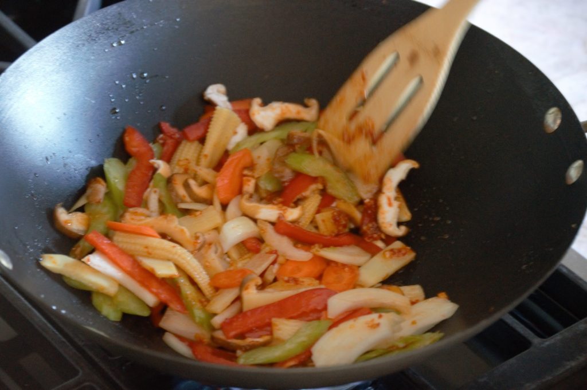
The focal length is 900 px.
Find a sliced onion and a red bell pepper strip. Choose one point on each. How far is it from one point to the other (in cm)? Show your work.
Sliced onion: pixel (367, 300), depth ~ 52.0 cm
Red bell pepper strip: pixel (277, 311), depth ~ 51.7 cm
Offset across the image ~ 5.2 cm
Depth offset = 52.0 - 51.7 = 0.3 cm
Distance = sqrt(offset across the image**2 + depth offset**2) = sqrt(5.2**2 + 0.3**2) = 5.2 cm
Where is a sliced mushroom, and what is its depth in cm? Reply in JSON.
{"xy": [263, 295], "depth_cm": 52.7}
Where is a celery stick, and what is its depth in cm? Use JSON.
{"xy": [287, 345], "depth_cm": 48.9}
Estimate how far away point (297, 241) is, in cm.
58.3
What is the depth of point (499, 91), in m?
0.58
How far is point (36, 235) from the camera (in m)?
0.53
